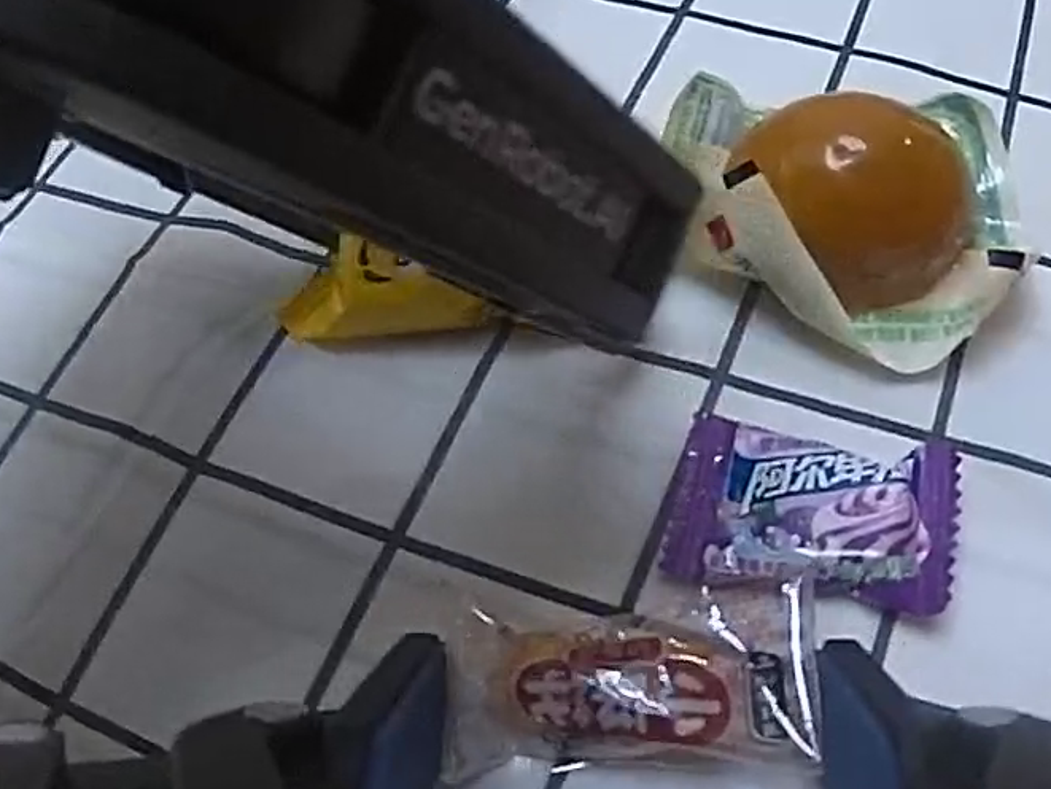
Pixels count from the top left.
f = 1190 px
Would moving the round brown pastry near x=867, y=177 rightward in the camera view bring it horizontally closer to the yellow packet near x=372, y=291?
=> no
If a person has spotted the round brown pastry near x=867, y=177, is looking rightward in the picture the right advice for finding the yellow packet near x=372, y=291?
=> no
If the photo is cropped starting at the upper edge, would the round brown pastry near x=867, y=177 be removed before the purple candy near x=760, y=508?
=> yes
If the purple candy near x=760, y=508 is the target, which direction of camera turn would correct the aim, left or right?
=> right
